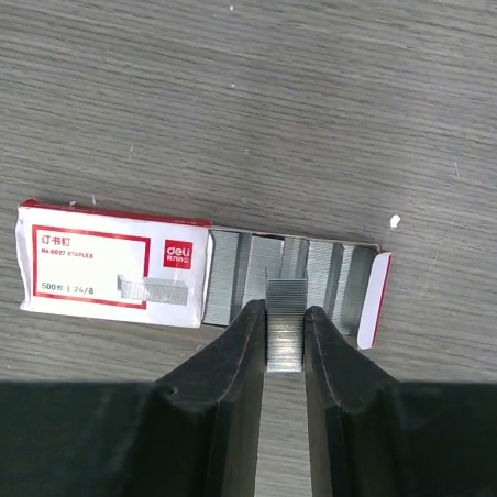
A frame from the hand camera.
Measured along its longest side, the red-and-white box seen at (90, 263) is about 6.8cm.
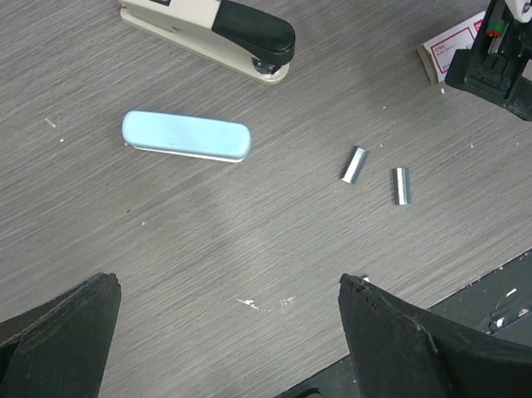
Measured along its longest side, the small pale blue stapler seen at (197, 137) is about 10.4cm.
